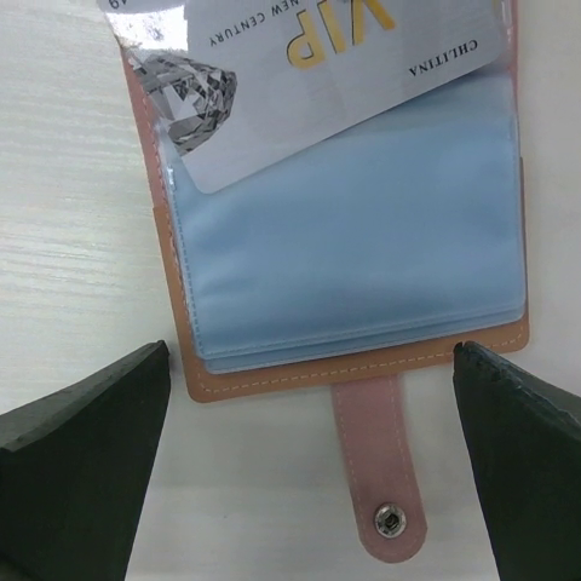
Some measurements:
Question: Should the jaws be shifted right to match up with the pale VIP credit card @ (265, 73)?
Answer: No.

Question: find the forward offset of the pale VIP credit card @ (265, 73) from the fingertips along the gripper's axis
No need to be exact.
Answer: Around 4 centimetres to go.

